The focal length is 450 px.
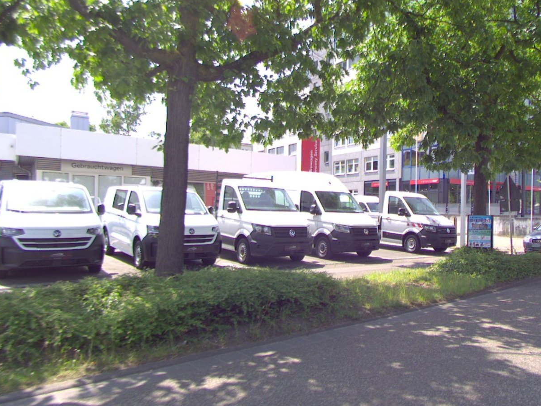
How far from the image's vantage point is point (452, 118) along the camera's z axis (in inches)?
430

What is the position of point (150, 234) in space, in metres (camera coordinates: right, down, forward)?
(-1.77, 0.46, 6.84)

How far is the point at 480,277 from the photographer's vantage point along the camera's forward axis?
9.40 meters

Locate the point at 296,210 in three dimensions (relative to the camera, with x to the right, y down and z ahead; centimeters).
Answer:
(80, 21, 1304)

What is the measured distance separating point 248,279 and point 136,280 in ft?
5.95

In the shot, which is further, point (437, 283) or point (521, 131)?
point (521, 131)

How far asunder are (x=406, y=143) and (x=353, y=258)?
16.9 feet

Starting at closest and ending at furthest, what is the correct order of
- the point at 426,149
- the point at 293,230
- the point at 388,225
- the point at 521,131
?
the point at 426,149, the point at 293,230, the point at 521,131, the point at 388,225

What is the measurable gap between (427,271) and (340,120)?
4.10m

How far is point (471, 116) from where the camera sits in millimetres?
10159

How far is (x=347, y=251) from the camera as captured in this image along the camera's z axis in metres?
13.4

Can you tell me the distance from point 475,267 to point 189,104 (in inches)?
293

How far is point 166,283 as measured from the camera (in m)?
6.05

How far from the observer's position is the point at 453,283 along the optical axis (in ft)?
29.6

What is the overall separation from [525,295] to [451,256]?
12.1 ft

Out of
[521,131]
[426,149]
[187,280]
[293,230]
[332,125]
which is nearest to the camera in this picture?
[187,280]

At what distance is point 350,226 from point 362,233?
1.92 ft

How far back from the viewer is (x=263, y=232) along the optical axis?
38.9 ft

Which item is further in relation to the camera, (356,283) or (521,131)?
(521,131)

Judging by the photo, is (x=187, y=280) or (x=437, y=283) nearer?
(x=187, y=280)

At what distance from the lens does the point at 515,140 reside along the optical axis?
1386cm

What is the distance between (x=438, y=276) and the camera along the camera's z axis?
9.61 m

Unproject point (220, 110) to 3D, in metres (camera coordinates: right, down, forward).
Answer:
(-0.87, -1.60, 8.18)
